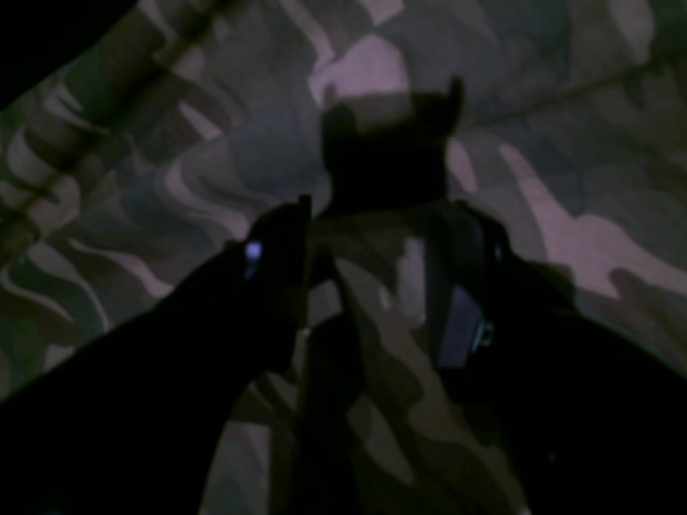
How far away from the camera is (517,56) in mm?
90

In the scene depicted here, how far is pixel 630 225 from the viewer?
0.296ft

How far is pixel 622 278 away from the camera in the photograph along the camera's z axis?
0.089 meters

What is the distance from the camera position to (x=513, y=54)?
9.0 centimetres

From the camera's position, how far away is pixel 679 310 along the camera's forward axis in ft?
0.280

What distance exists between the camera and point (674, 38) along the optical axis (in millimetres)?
79

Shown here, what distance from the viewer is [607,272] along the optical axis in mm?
90

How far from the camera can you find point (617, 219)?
0.298ft
